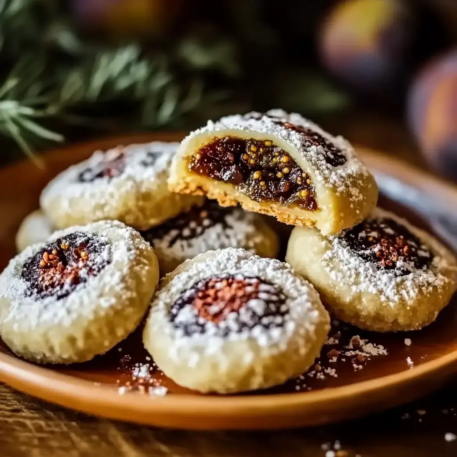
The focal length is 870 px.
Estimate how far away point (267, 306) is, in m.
0.202
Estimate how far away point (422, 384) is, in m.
0.199
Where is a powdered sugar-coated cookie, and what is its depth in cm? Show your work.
Pixel: (276, 170)
Edges: (179, 148), (376, 192)
Size in pixels = √((376 − 179)² + (192 − 148)²) = 202 px
True size ≈ 5.3 cm
Distance = focal length × true size ÷ size in pixels = 870 × 5.3 ÷ 202 = 22.8 cm
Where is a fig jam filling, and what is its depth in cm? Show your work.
Pixel: (256, 170)
Edges: (198, 150), (315, 193)
Size in pixels = √((315 − 198)² + (193 − 150)²) = 125 px
True size ≈ 3.2 cm
Distance = focal length × true size ÷ size in pixels = 870 × 3.2 ÷ 125 = 22.3 cm
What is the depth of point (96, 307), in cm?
20.4
